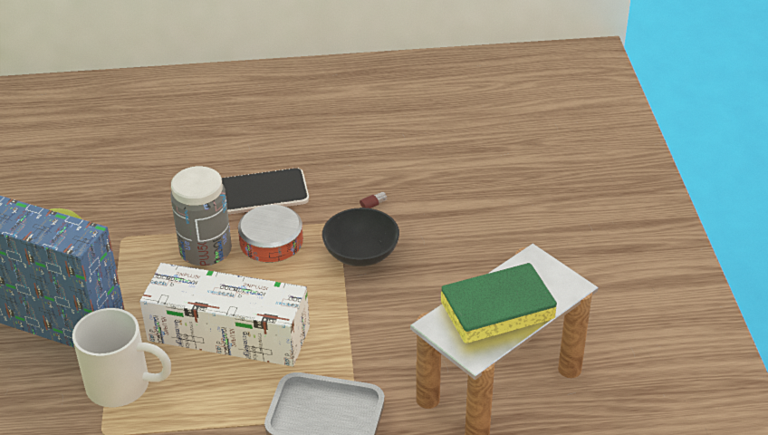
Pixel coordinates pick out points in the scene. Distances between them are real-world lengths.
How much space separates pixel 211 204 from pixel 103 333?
8.48 inches

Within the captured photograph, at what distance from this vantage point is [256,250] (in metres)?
1.639

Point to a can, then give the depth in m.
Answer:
[270, 233], 1.647 m

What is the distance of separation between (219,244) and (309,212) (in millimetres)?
156

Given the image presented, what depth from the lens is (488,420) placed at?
139.6cm

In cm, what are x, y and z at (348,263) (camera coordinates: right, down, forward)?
(-4.6, 5.9, 162.1)

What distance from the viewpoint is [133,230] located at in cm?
170.8

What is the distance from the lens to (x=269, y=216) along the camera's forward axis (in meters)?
1.672

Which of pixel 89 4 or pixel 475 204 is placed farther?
pixel 89 4

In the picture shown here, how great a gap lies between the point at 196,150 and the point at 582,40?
0.663 metres

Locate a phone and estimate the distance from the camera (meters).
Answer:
[265, 189], 1.757 meters

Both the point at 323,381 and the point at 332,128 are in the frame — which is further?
the point at 332,128

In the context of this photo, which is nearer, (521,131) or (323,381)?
(323,381)

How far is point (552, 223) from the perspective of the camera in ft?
5.612

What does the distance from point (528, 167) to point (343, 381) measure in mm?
488

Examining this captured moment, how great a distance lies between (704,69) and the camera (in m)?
3.155

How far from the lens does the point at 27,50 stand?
196.3 centimetres

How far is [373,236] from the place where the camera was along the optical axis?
168.3 cm

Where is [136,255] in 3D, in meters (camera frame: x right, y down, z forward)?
(-0.329, 0.050, 1.669)
